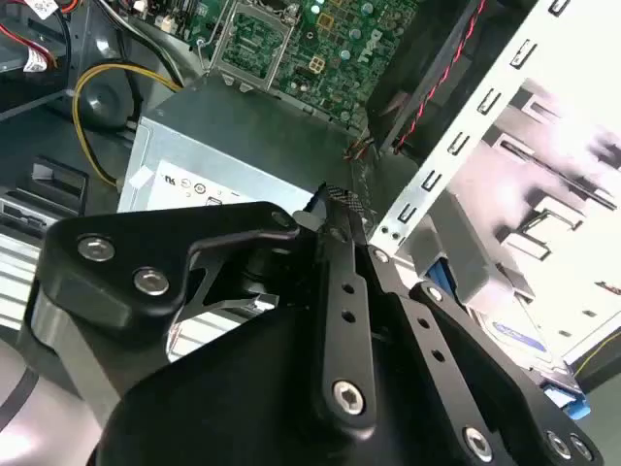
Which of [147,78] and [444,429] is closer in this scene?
[444,429]

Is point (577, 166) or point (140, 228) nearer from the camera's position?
point (140, 228)

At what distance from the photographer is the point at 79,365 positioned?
70 mm

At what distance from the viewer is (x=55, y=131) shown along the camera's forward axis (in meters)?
0.31

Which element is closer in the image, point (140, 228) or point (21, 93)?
point (140, 228)

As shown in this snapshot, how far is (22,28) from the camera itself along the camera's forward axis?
251 mm

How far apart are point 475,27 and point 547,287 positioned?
37.9cm

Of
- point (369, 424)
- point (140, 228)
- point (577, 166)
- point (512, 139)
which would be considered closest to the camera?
point (369, 424)

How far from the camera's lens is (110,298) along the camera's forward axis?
0.07 metres

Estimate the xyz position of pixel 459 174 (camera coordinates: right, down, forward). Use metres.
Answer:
(0.144, -0.053, 0.367)

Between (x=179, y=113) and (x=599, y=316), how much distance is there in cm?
52.8

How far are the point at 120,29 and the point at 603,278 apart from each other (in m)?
0.55

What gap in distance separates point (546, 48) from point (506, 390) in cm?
14.2

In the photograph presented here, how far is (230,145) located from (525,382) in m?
0.18

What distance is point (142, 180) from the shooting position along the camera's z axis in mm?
217

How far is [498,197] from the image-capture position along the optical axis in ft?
1.24

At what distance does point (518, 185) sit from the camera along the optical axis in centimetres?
37.0

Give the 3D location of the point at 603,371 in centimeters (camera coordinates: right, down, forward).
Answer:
(129.5, 62.2, 167.3)

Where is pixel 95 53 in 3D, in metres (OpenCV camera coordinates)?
(-0.178, -0.147, 0.316)

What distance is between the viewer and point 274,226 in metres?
0.11

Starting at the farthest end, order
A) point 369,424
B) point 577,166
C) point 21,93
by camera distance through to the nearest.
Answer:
1. point 577,166
2. point 21,93
3. point 369,424

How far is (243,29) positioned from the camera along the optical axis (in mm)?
298

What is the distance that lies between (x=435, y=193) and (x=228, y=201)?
0.11 meters
